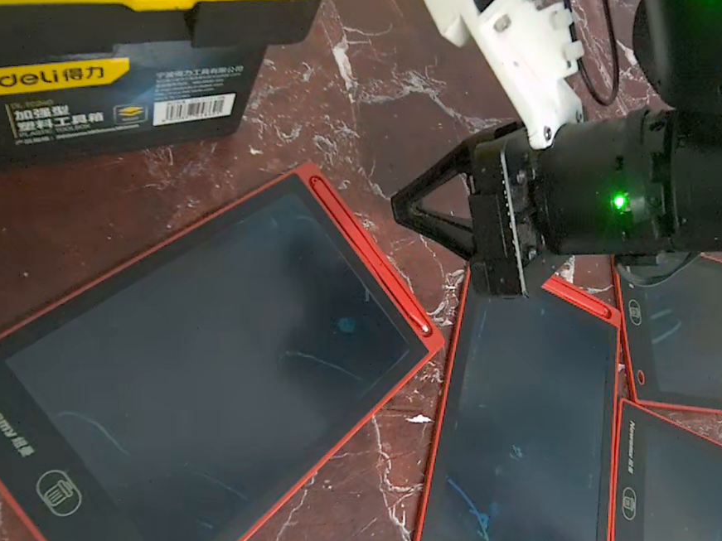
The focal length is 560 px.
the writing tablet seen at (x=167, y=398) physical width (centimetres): 14
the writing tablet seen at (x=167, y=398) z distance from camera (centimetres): 28
